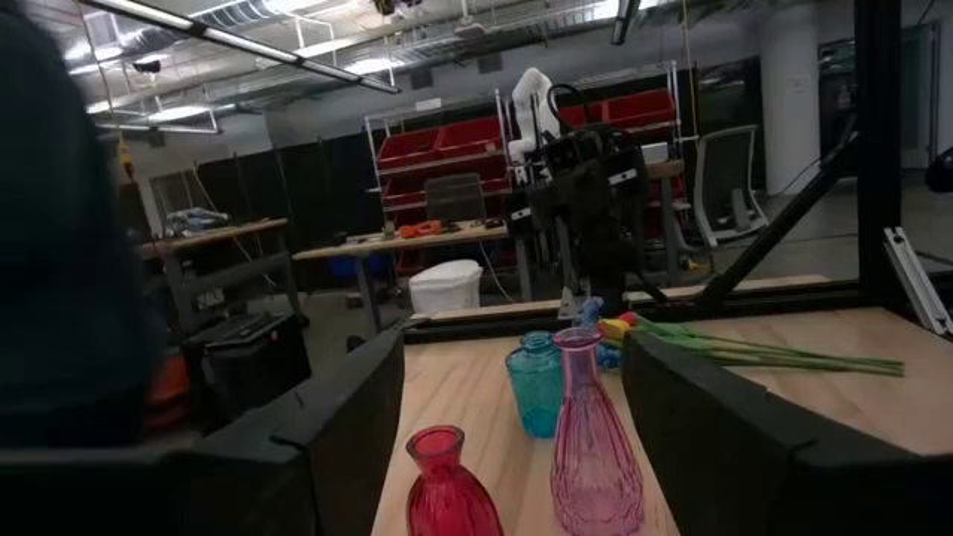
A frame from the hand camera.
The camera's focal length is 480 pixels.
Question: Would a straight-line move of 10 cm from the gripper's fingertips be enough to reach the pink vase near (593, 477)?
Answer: No

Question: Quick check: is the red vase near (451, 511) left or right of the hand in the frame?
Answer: left

